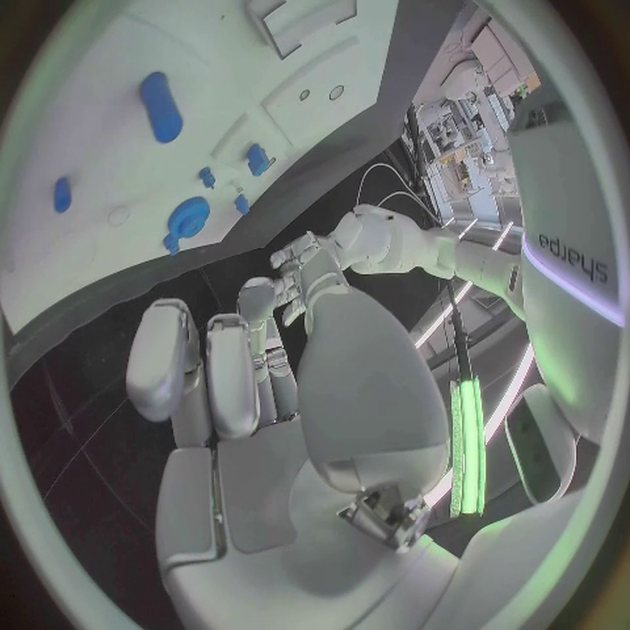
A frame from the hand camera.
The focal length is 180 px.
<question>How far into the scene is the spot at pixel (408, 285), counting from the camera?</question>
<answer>1.166 metres from the camera.</answer>
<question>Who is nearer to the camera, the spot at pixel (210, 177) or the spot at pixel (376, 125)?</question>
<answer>It's the spot at pixel (210, 177).</answer>
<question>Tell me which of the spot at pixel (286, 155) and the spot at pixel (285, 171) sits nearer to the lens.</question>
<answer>The spot at pixel (286, 155) sits closer.</answer>
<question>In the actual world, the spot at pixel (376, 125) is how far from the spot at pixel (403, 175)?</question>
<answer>Roughly 0.392 metres.</answer>
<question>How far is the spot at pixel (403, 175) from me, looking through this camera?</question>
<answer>Its depth is about 0.579 metres.</answer>
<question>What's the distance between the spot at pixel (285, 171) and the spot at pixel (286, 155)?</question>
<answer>roughly 0.053 metres</answer>
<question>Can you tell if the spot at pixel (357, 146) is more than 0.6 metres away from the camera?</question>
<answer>no</answer>
